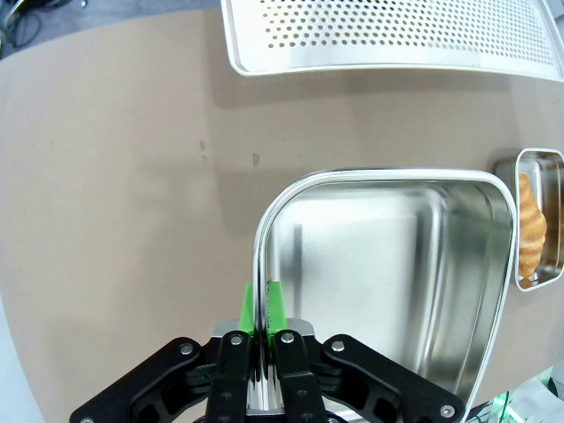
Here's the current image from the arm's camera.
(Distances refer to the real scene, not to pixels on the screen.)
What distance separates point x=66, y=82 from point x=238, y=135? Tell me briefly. The straight-line distance between point x=66, y=82 and point x=238, y=135 is 229mm.
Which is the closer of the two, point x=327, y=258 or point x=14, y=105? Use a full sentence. Weighing point x=327, y=258 against point x=14, y=105 for camera distance, the nearer is point x=327, y=258.
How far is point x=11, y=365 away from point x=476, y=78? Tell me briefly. The Euclidean distance from point x=11, y=365 to point x=476, y=78 measures 762mm.
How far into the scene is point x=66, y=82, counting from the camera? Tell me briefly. The estimated depth of point x=66, y=82 from the camera is 307mm.
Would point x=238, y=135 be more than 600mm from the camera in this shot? No.
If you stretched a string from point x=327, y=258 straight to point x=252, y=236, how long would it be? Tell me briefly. From point x=327, y=258 to point x=252, y=236 it is 144mm.
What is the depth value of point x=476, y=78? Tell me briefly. The depth of point x=476, y=78 is 350mm.
